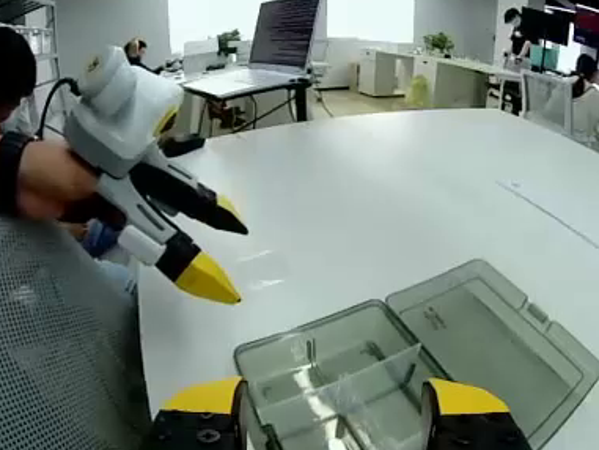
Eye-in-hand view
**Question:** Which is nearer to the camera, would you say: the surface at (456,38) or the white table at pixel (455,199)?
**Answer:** It looks like the white table at pixel (455,199) is nearer.

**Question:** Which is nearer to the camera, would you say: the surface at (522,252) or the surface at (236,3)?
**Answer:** It looks like the surface at (522,252) is nearer.

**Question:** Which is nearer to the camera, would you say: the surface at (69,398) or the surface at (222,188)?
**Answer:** It looks like the surface at (69,398) is nearer.

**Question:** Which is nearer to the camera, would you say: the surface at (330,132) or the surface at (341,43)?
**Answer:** It looks like the surface at (330,132) is nearer.

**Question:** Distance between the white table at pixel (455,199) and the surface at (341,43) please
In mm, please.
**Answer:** It comes to 4825 millimetres.

